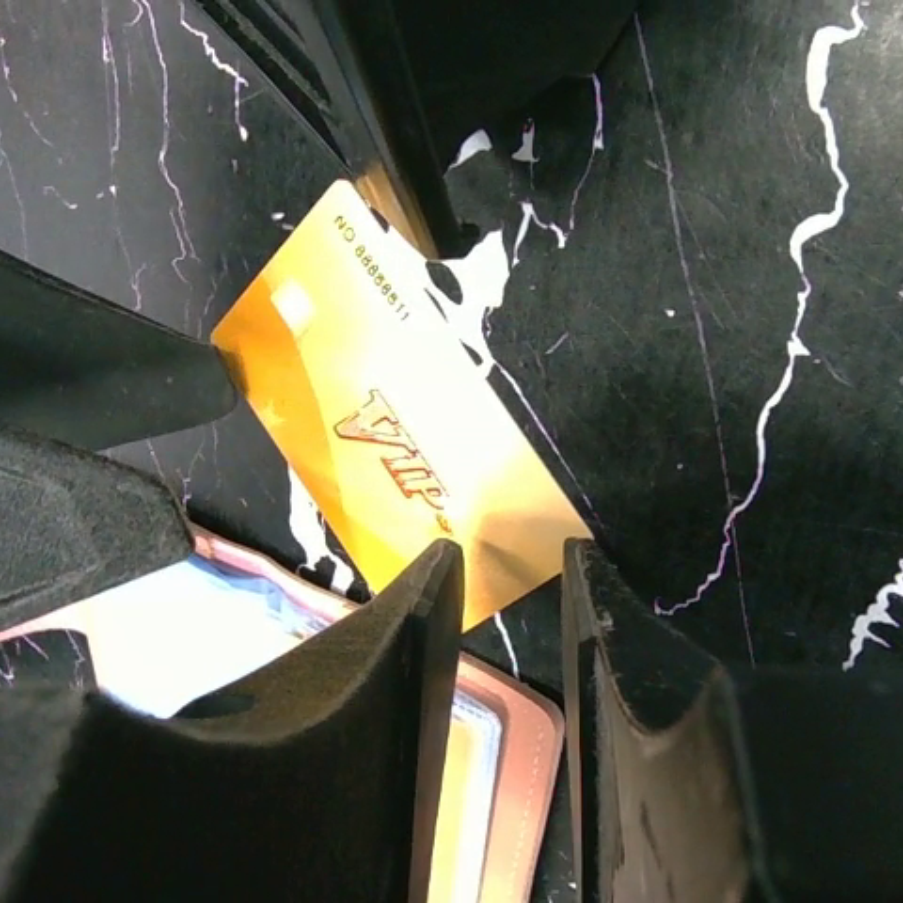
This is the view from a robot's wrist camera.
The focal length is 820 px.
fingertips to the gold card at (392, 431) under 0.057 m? yes
